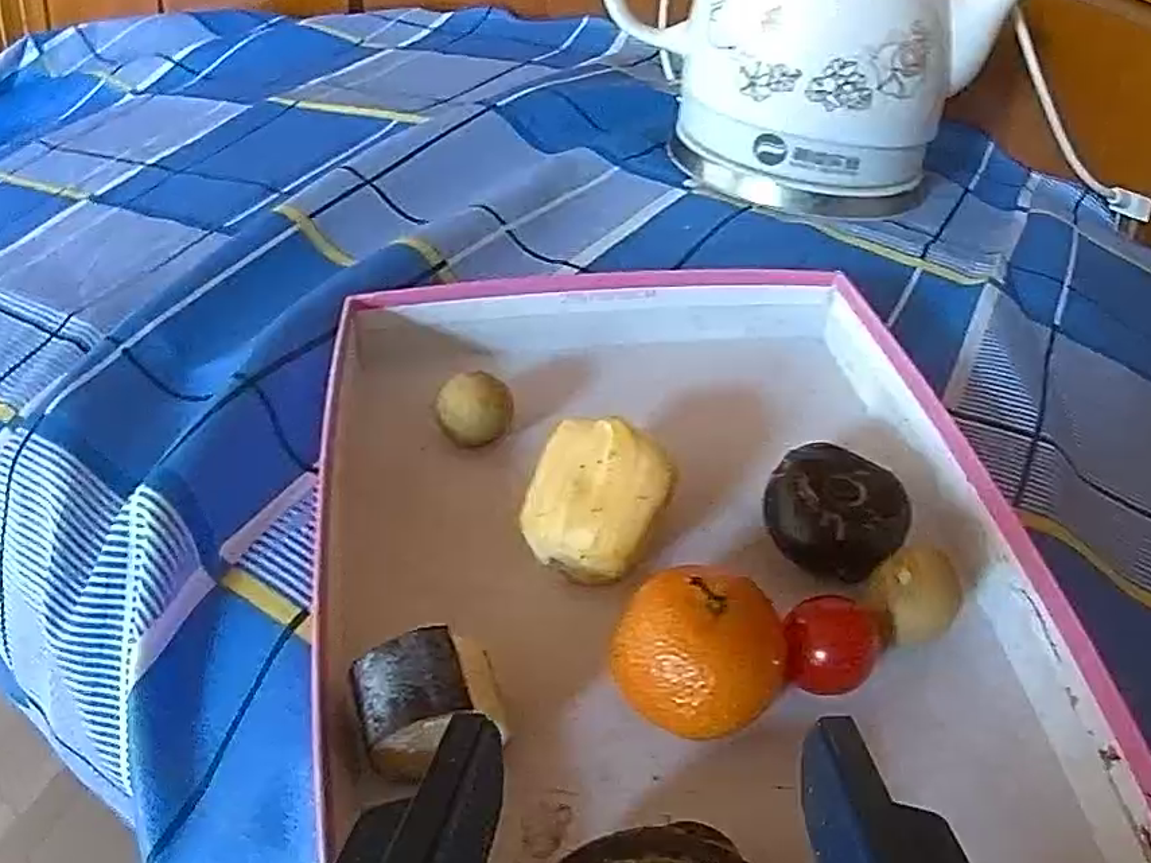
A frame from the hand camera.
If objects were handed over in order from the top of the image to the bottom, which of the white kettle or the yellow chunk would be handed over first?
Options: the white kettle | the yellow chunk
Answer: the white kettle
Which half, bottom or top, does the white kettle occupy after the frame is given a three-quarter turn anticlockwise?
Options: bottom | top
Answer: bottom
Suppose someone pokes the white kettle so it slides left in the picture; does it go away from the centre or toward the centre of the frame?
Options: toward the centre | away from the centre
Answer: toward the centre
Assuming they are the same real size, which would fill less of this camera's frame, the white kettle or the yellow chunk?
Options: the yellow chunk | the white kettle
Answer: the white kettle
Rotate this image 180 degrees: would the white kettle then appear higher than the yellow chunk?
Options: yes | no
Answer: no
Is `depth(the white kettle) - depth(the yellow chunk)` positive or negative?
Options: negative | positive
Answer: positive
